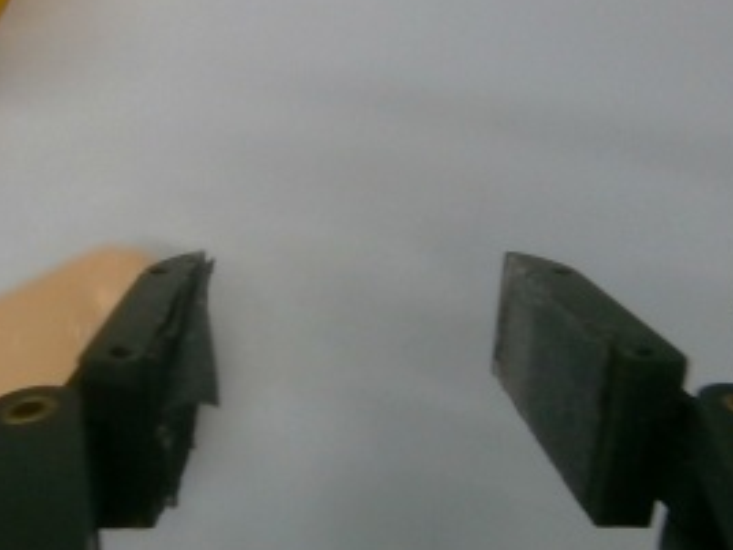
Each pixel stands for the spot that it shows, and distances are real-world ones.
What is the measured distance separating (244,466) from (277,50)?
5.20 inches

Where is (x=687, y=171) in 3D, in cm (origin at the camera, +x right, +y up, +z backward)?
(9.1, 3.0, -17.9)

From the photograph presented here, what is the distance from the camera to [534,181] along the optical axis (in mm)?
179

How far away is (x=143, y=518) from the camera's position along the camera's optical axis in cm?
7.2

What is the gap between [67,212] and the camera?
0.591 ft

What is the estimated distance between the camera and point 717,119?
7.23 inches

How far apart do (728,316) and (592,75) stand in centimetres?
8.0

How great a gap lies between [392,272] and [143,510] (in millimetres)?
110

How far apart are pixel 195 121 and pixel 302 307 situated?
7.2 cm

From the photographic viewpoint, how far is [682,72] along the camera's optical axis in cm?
18.9

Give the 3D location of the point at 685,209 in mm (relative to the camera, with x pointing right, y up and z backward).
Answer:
(88, 18, -175)

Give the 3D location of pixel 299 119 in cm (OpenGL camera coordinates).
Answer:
(-2.2, 5.0, -18.7)

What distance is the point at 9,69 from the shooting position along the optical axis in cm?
19.7

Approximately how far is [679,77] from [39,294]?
0.204 metres

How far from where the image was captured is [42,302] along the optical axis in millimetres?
169

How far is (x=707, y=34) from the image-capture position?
0.632 ft

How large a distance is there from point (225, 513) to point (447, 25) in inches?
6.41

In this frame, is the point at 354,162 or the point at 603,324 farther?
the point at 354,162

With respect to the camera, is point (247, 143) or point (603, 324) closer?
point (603, 324)

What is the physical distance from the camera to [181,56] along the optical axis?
7.71 inches
